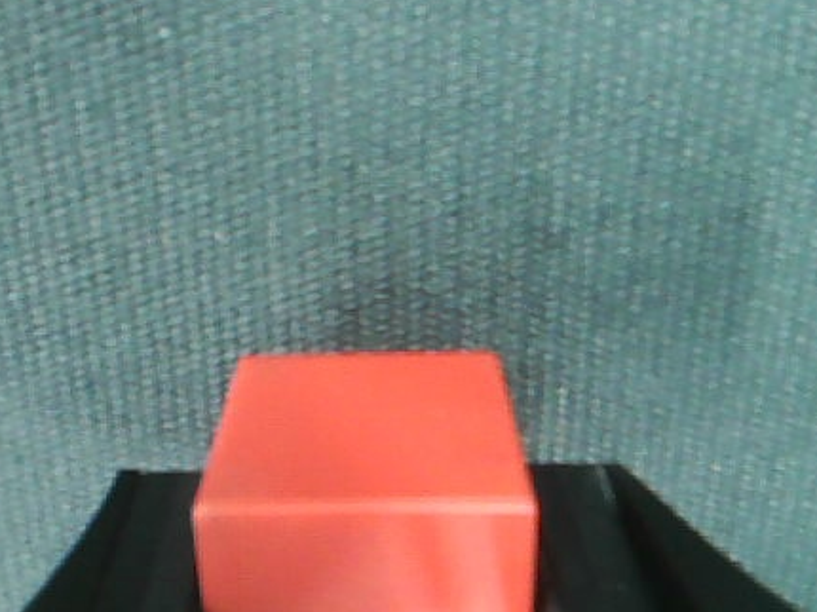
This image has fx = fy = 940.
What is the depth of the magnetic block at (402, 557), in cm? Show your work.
Real span ≈ 3.2 cm
Opposite edges: (198, 557), (534, 557)
Apparent span = 534 − 198 = 336 px
Distance = focal length × real span / apparent span = 940 × 3.2 / 336 = 9.0 cm
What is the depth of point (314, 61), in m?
0.120
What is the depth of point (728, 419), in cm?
14.0
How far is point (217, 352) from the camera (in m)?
0.134
